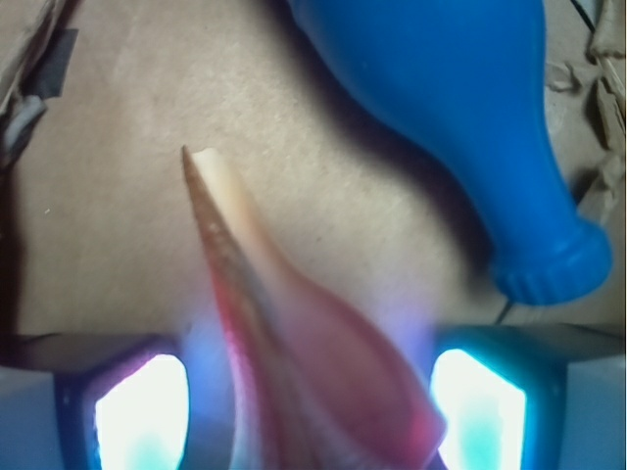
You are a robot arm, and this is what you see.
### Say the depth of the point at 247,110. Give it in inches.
2.4 in.

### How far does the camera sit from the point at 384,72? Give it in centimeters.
4.7 cm.

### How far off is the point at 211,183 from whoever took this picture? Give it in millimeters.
61 mm.

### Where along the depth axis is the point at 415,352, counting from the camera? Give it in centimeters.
6.5 cm.

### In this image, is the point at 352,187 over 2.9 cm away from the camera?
Yes.

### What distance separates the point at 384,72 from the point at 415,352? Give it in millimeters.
52 mm.

